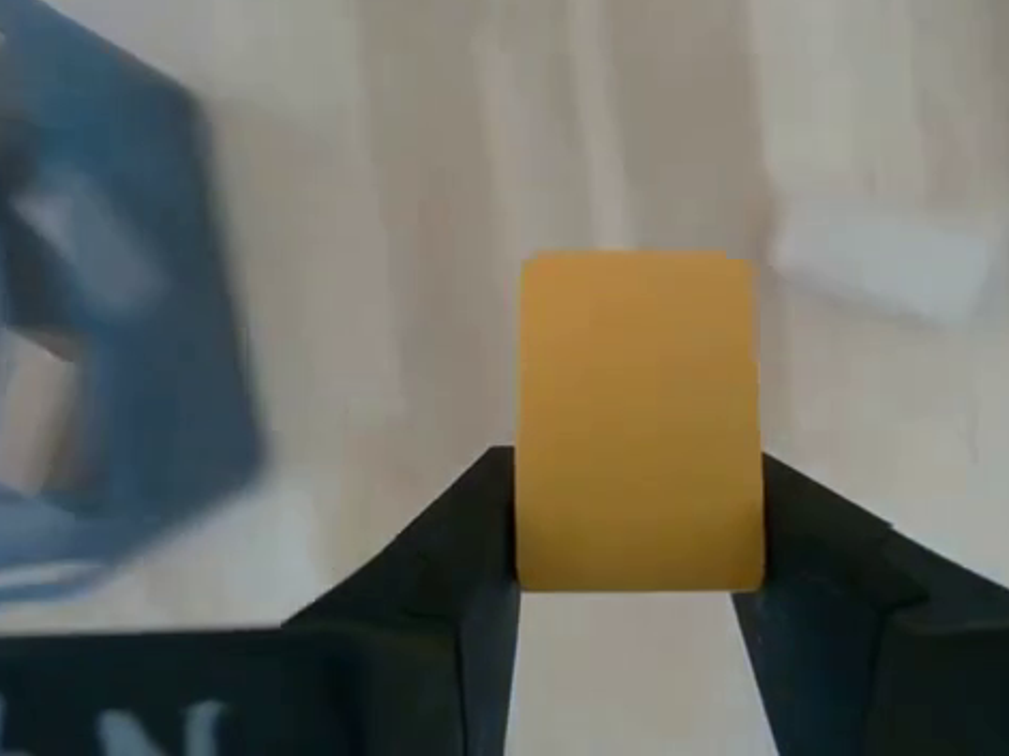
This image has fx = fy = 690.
depth from camera for the orange block
Measure in inches. A rough figure will do. Spell it out.

Three inches

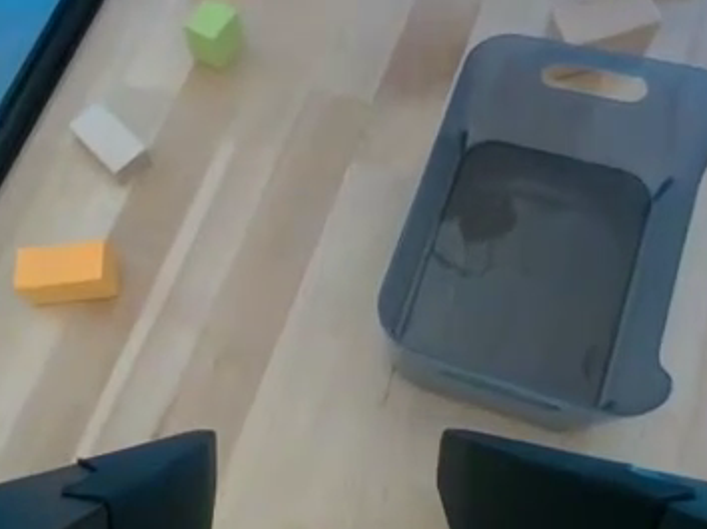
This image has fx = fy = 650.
depth from camera for the green cube
Measure in inches. A rough figure will do. Spell it out.

Eighteen inches

